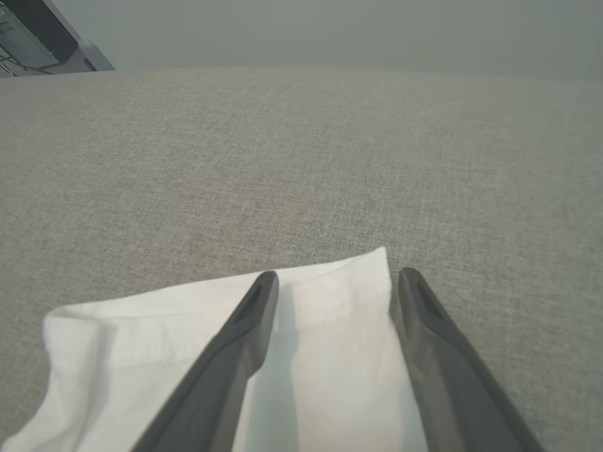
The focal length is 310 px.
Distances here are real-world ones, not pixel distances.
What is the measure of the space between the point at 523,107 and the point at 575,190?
0.058 m

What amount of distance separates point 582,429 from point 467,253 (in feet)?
0.197

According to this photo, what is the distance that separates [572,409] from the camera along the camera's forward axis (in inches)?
2.86

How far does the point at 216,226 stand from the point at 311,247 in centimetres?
4.9

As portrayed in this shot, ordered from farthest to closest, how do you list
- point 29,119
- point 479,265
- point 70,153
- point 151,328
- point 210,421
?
point 29,119 → point 70,153 → point 151,328 → point 479,265 → point 210,421

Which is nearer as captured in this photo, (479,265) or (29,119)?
(479,265)

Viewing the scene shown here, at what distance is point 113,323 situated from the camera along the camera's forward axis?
131 millimetres

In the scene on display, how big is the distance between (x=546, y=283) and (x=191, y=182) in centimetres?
16.5

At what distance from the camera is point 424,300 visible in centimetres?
8.5

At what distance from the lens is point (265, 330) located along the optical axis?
0.286 ft

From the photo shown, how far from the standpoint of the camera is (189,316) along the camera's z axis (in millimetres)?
126

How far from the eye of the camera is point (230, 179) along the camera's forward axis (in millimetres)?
167

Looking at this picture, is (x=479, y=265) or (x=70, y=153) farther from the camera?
(x=70, y=153)

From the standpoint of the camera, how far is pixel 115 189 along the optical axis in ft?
0.617

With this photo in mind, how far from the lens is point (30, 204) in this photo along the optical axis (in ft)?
0.669

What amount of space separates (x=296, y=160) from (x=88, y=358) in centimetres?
12.2

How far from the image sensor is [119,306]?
138 millimetres

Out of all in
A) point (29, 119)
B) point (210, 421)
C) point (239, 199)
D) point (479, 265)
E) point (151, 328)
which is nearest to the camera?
point (210, 421)

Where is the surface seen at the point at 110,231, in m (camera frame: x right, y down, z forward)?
(-0.097, 0.003, 0.168)

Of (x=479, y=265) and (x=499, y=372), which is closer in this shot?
(x=499, y=372)

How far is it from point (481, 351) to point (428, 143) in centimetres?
9.9

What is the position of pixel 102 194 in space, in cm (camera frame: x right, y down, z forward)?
(-11.2, -1.7, 18.9)

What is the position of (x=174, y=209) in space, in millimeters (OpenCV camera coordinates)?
(-63, -8, 164)
